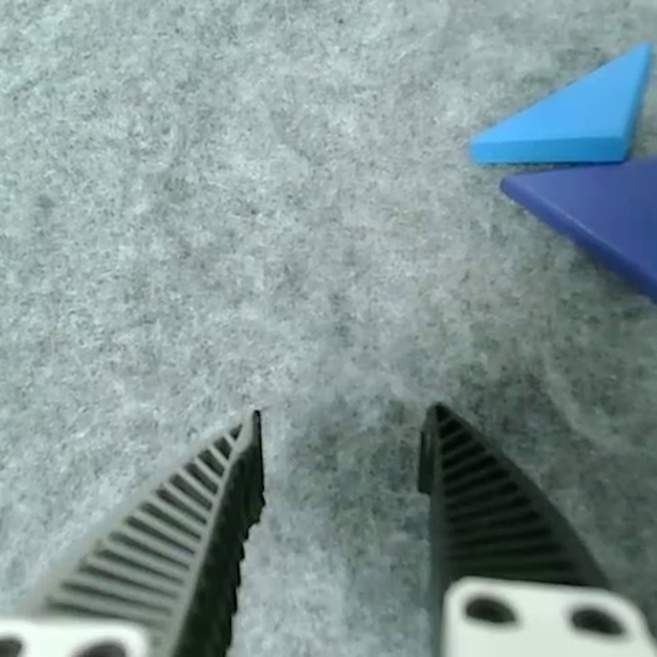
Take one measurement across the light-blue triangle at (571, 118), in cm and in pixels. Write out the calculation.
True size: about 1.8 cm
Opposite edges: (556, 92), (595, 161)
Size in the image = sqrt((595 - 556)^2 + (161 - 92)^2) = 79 px
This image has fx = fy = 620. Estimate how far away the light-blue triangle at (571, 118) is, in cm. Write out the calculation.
Depth = focal length * true size / size in the image = 620 * 1.8 / 79 = 14.1 cm
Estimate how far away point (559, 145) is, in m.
0.141
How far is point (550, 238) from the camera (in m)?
0.149
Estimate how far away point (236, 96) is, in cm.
16.4
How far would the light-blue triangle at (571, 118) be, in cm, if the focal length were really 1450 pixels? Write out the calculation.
Depth = focal length * true size / size in the image = 1450 * 1.8 / 79 = 33.0 cm
